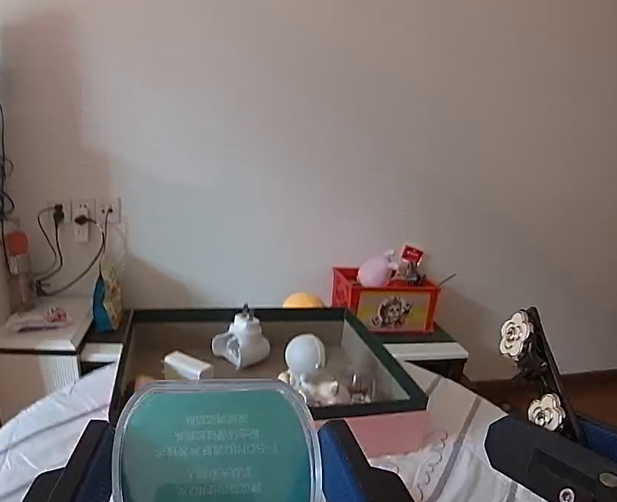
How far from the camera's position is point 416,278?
63.13 inches

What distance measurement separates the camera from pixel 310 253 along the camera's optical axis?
1614 millimetres

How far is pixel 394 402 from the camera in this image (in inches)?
15.21

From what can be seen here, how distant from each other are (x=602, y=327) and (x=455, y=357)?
127.8 cm

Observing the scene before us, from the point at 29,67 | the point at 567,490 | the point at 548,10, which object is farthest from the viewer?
the point at 548,10

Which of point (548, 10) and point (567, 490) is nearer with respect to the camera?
point (567, 490)

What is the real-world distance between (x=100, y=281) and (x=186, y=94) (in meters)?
0.663

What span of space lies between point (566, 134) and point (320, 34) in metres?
1.148

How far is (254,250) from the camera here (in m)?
1.568

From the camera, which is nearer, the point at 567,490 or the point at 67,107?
the point at 567,490

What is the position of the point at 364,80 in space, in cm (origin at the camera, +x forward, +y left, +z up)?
(153.7, -21.3, 59.4)

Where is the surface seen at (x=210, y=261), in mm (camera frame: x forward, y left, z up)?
(1537, 332, -35)

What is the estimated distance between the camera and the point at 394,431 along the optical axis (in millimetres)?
391

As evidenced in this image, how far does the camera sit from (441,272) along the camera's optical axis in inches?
68.86

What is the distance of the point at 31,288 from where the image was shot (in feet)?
4.371

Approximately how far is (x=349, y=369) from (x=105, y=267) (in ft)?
3.394

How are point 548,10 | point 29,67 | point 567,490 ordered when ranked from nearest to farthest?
point 567,490, point 29,67, point 548,10

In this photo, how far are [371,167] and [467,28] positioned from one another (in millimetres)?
718

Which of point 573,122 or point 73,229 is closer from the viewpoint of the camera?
point 73,229

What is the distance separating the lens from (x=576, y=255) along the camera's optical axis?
6.232 ft

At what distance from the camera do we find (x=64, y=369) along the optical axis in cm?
110.7

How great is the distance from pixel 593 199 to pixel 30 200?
233.6 centimetres

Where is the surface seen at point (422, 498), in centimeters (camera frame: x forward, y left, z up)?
(33.7, -10.4, -19.8)
